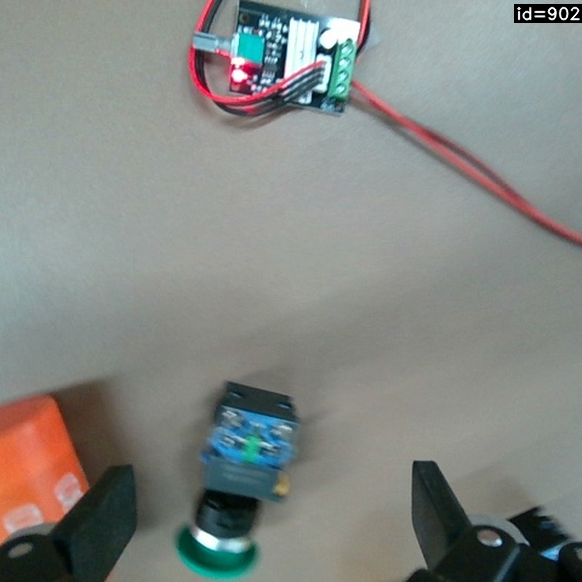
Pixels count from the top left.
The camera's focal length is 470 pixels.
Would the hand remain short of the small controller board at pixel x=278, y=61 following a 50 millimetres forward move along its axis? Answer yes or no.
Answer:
No.
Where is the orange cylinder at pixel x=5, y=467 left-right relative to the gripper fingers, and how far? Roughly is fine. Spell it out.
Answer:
Left one hundred three millimetres.
